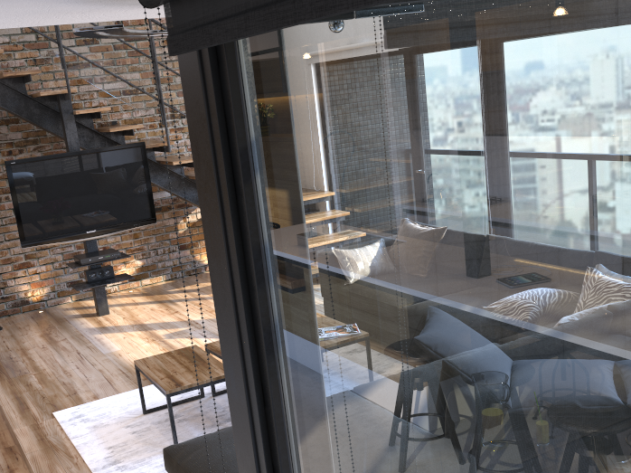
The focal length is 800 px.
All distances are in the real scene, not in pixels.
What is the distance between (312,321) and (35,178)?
19.9ft

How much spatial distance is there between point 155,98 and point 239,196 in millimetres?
6088

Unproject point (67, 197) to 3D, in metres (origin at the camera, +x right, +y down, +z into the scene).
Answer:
(-2.14, -0.33, 6.94)

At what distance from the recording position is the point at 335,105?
1050 mm

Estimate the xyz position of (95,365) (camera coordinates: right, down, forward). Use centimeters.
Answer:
(-164, 96, 593)

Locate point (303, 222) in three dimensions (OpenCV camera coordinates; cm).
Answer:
(-2, -2, 120)

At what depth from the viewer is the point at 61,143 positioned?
779cm

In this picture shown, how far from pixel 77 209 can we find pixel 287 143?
6.15m

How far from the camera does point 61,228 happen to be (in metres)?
6.95

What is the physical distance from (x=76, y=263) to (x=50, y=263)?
92cm

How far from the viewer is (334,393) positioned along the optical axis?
121 centimetres

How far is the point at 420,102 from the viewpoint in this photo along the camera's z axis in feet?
2.93

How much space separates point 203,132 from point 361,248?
438mm

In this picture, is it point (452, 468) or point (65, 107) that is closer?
point (452, 468)

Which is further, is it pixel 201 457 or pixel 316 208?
pixel 201 457

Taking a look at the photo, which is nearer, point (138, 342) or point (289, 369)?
point (289, 369)

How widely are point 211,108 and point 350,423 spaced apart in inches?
22.0

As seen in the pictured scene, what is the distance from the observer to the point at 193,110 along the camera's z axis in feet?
4.55

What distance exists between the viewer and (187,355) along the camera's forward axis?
4.80 m

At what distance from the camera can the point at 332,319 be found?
46.2 inches

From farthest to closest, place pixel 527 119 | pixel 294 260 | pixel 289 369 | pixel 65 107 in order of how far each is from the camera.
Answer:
pixel 65 107 → pixel 289 369 → pixel 294 260 → pixel 527 119

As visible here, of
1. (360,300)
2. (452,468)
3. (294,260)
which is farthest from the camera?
(294,260)

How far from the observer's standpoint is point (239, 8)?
1017 mm
